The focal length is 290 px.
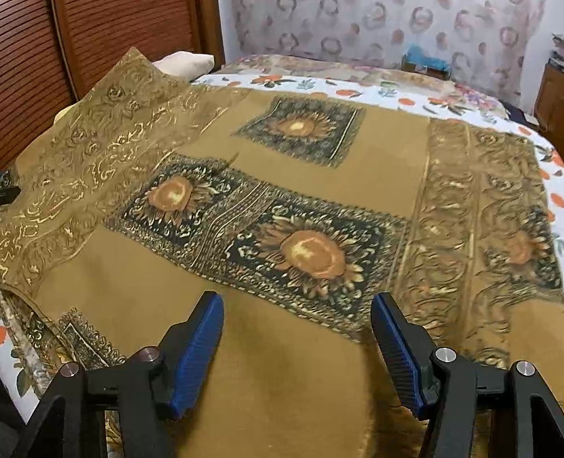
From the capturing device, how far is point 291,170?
206mm

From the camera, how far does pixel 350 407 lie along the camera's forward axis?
0.10m

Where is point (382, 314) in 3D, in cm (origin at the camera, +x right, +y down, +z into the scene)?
(3.7, 3.2, 10.0)

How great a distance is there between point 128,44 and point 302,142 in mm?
1073

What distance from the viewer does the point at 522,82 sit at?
1.28 m

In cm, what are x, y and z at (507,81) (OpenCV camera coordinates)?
(150.9, -99.8, 133.5)

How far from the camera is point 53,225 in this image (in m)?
0.18

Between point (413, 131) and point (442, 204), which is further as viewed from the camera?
point (413, 131)

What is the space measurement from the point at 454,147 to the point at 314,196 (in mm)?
134

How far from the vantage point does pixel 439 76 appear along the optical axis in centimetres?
142.4

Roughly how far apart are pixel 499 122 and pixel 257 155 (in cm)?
29.0

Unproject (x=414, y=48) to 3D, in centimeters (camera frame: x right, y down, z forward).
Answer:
(88.5, -123.1, 155.5)

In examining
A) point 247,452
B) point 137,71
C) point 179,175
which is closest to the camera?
point 247,452

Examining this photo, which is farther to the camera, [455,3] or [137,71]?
[455,3]

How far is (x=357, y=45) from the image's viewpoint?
5.611ft

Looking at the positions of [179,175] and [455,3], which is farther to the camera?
[455,3]

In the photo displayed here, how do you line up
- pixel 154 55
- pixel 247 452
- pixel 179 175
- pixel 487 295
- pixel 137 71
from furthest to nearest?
pixel 154 55 → pixel 137 71 → pixel 179 175 → pixel 487 295 → pixel 247 452

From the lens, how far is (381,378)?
10.7 centimetres

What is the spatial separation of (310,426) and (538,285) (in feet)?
0.47

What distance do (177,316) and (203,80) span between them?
36.9 centimetres

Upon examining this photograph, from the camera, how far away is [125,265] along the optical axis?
157mm

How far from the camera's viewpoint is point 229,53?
202.0 centimetres

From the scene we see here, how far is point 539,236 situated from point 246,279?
187 millimetres
